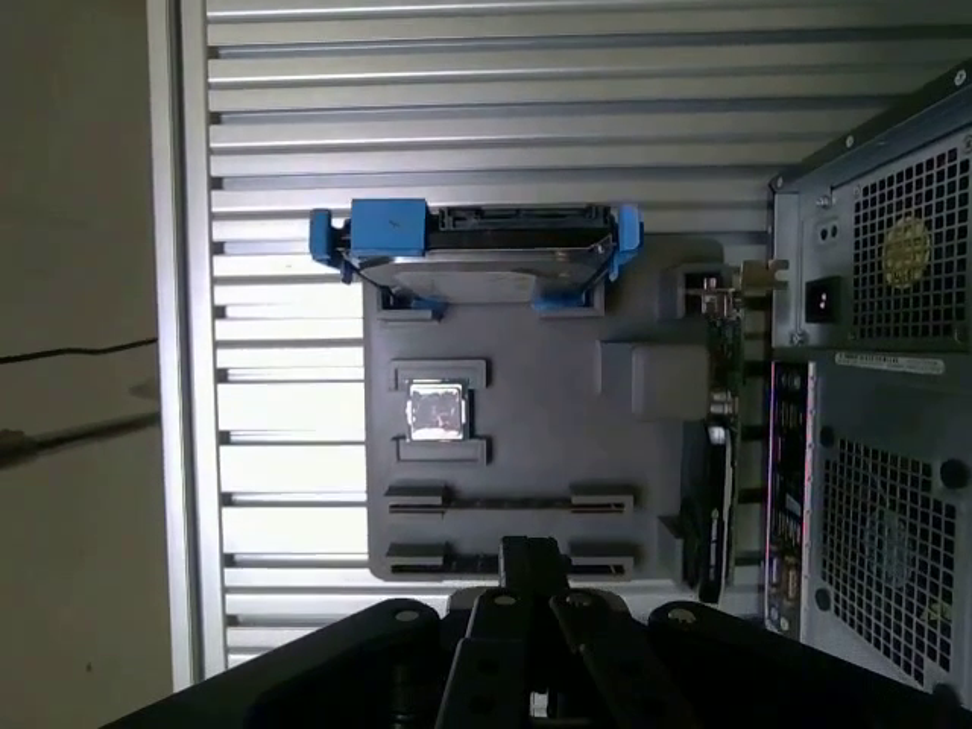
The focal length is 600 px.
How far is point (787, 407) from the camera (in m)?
0.33
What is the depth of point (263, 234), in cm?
36.9
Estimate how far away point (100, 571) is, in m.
1.22
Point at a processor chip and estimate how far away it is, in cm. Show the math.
Position in the image: (436, 406)
Edges: (406, 411), (467, 411)
Size in the image = 467 - 406 = 61 px
Actual size: about 3.6 cm
Depth = focal length * actual size / size in the image = 600 * 3.6 / 61 = 35.4 cm
